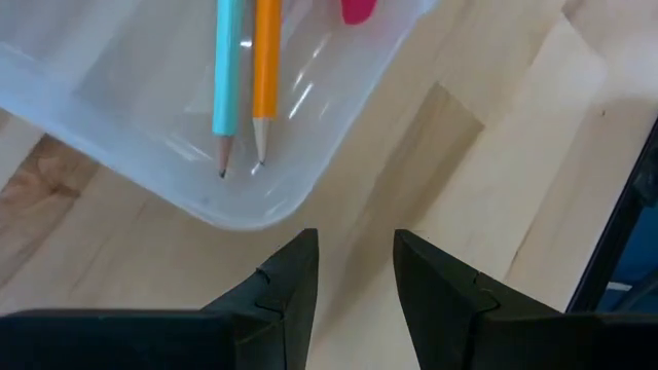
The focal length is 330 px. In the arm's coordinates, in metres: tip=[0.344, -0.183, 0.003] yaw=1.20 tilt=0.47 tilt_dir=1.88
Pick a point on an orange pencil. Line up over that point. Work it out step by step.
Orange pencil: at (265, 66)
Where the gripper would land: (340, 236)
Error right in the picture ≈ -0.031 m
Error up in the picture ≈ 0.057 m
Picture right, in the arm's axes = (cos(yaw), sin(yaw)) = (cos(1.20), sin(1.20)) = (0.362, 0.932)
Picture up, in the arm's axes = (-sin(yaw), cos(yaw)) = (-0.932, 0.362)
Move = error right * picture right + error up * picture up = -0.031 * (0.362, 0.932) + 0.057 * (-0.932, 0.362) = (-0.064, -0.008) m
New position = tip + move = (0.344, -0.183) + (-0.064, -0.008) = (0.280, -0.191) m
Length of the move = sqrt((-0.064)^2 + (-0.008)^2) = 0.064 m
Lined up before the move (within 0.02 m)? 0.064 >= 0.02, so no
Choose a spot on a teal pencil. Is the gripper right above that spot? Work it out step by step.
Teal pencil: at (227, 72)
Where the gripper would land: (340, 236)
Error right in the picture ≈ -0.042 m
Error up in the picture ≈ 0.055 m
Picture right, in the arm's axes = (cos(yaw), sin(yaw)) = (cos(1.20), sin(1.20)) = (0.362, 0.932)
Picture up, in the arm's axes = (-sin(yaw), cos(yaw)) = (-0.932, 0.362)
Move = error right * picture right + error up * picture up = -0.042 * (0.362, 0.932) + 0.055 * (-0.932, 0.362) = (-0.066, -0.019) m
New position = tip + move = (0.344, -0.183) + (-0.066, -0.019) = (0.278, -0.202) m
Length of the move = sqrt((-0.066)^2 + (-0.019)^2) = 0.069 m
Lined up (within 0.02 m)? 0.069 >= 0.02, so no
